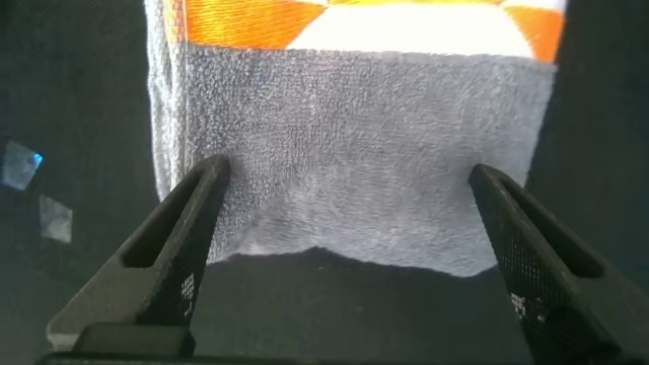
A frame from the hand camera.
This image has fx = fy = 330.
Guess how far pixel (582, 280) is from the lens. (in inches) About 3.0 in.
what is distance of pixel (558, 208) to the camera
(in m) About 0.175 m.
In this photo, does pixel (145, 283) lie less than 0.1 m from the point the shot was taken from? Yes.
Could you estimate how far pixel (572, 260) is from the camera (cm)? About 8.5 cm.
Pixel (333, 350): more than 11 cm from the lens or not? Yes.
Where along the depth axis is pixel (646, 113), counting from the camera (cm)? About 16.0 cm.
